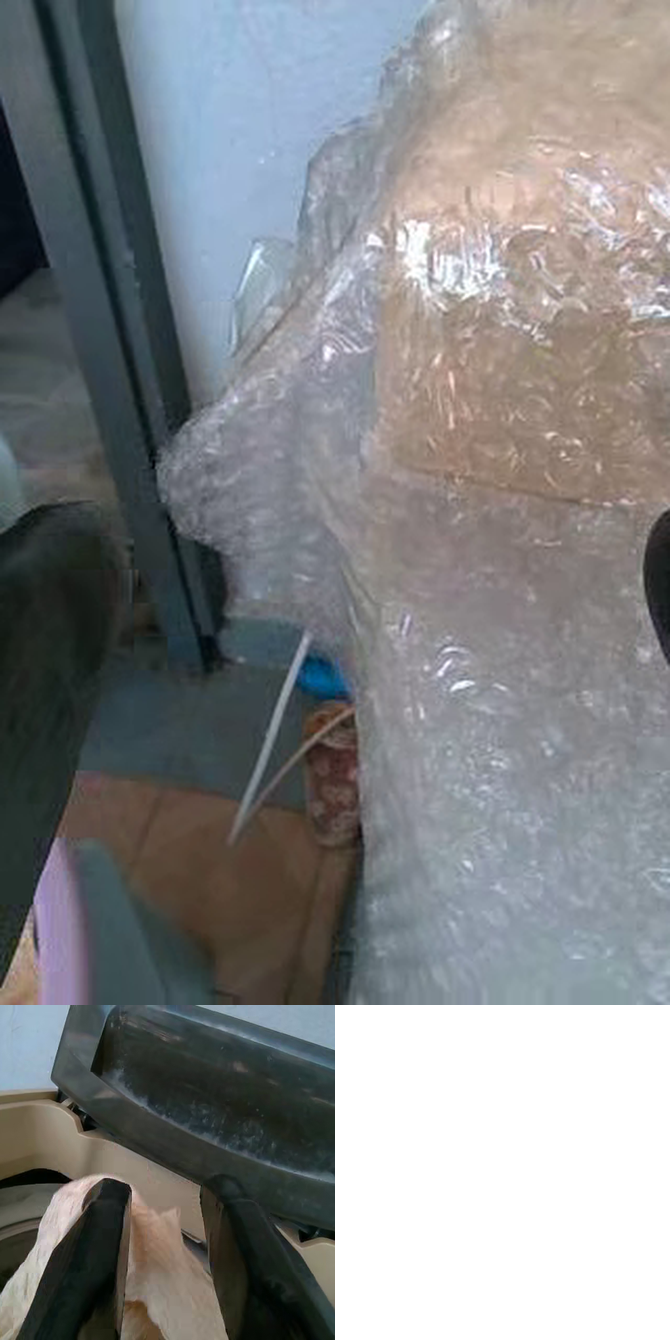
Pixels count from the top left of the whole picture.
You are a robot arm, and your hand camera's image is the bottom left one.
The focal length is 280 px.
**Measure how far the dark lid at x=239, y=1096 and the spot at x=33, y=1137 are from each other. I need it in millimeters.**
256 mm

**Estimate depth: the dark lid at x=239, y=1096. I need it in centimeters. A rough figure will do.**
31 cm

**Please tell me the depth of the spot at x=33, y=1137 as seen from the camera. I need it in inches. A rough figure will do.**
14 in

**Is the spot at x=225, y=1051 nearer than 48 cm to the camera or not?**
yes

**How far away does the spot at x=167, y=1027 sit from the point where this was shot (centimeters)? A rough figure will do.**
32 cm

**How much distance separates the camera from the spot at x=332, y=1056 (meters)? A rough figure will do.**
0.29 m

